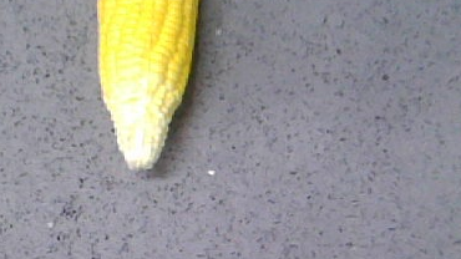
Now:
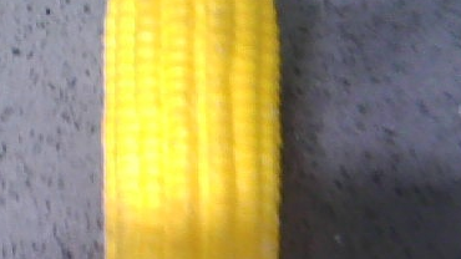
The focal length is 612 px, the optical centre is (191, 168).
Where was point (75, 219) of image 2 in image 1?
[79, 2]
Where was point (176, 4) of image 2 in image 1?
out of view
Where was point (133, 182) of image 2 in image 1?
out of view
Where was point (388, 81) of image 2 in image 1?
out of view
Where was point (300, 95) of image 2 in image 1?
out of view
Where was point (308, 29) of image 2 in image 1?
out of view
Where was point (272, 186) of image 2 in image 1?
out of view
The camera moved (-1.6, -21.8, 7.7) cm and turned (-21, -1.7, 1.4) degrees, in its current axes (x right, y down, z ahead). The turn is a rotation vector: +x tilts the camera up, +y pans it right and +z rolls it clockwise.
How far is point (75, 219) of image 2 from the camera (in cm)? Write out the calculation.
Same point in image 1: (79, 2)
Lens distortion: small
Corrected for the turn = (79, 2) rotated by (21, 1.7, -1.4) degrees = (70, -274)
Disparity in y = -274 - 219 = -493 px
Pixels from centre = -274 - 168 = -442 px
Depth = (focal length * move down - pixels from centre * move ahead) / disparity = (612 * (-21.8) - (-442) * 7.7) / (-493) = (-13341.6 - (-3403.4)) / (-493) = -9938.2 / (-493) = 20.2 cm
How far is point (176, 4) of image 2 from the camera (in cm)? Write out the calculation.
Same point in image 1: out of view, so can't triangulate
Depth by eye ≈ 16.3 cm
